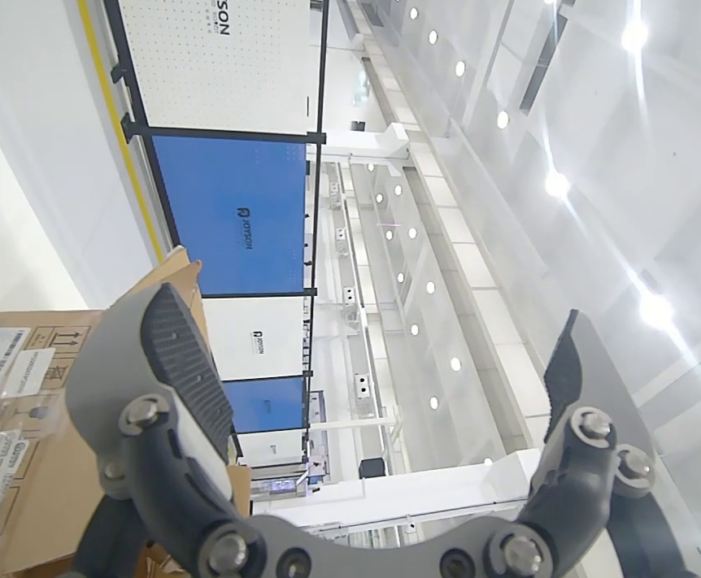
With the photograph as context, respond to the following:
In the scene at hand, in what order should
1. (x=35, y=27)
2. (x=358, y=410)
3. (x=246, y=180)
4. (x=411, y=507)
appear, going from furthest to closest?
(x=358, y=410) > (x=411, y=507) > (x=246, y=180) > (x=35, y=27)

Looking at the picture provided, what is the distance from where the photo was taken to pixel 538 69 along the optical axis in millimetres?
5387

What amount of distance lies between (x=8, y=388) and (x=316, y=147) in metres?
2.47

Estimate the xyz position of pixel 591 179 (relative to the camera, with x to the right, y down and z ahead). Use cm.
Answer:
(315.3, -144.3, 485.6)

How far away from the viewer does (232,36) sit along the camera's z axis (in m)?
2.07

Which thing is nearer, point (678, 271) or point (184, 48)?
point (184, 48)

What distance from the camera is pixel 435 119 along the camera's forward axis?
301.43 inches

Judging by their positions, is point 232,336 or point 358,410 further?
point 358,410

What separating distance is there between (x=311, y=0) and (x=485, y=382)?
18.670ft

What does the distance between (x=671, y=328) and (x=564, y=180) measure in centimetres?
239.4

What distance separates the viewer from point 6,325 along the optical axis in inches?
14.68

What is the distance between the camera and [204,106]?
7.570ft

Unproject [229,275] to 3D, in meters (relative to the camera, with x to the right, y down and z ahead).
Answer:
(-0.995, -0.113, 3.284)

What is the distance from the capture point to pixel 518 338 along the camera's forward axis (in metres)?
5.98

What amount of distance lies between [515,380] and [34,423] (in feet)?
19.67

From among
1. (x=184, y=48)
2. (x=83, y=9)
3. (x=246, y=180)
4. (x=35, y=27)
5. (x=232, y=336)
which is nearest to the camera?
(x=35, y=27)

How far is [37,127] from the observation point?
4.951 ft

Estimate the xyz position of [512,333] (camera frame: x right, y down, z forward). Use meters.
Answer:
(2.586, 0.718, 6.025)

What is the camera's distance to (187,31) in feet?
6.66

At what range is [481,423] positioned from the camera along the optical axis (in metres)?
6.19

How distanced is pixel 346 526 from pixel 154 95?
606.6cm

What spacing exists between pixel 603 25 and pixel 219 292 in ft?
17.42

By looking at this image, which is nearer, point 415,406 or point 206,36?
point 206,36
